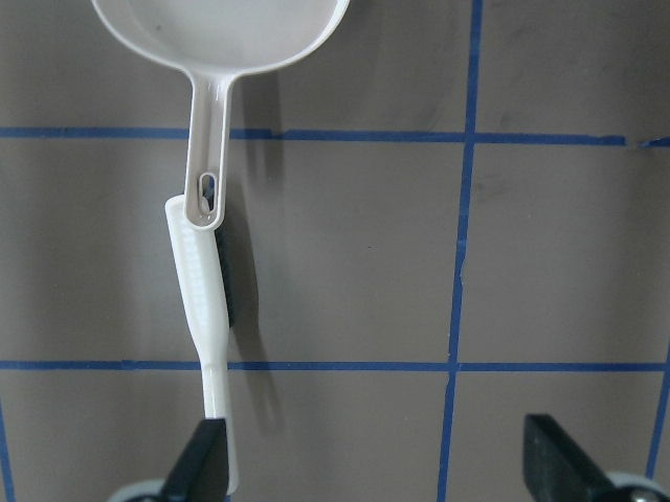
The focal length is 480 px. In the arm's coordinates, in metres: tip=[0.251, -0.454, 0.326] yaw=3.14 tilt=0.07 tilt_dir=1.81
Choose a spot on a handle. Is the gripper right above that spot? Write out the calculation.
Handle: pixel (210, 105)
Where the gripper would land: (344, 256)
Gap right in the picture ≈ -0.107 m
Gap up in the picture ≈ 0.139 m
Picture right, in the arm's axes = (cos(yaw), sin(yaw)) = (cos(3.14), sin(3.14)) = (-1.000, 0.002)
Picture up, in the arm's axes = (-sin(yaw), cos(yaw)) = (-0.002, -1.000)
Move = gap right × picture right + gap up × picture up = -0.107 × (-1.000, 0.002) + 0.139 × (-0.002, -1.000) = (0.107, -0.139) m
New position = tip + move = (0.251, -0.454) + (0.107, -0.139) = (0.358, -0.593) m
Distance to move = √(0.107² + (-0.139)²) = 0.175 m
Lined up (within 0.02 m)? 0.175 ≥ 0.02, so no
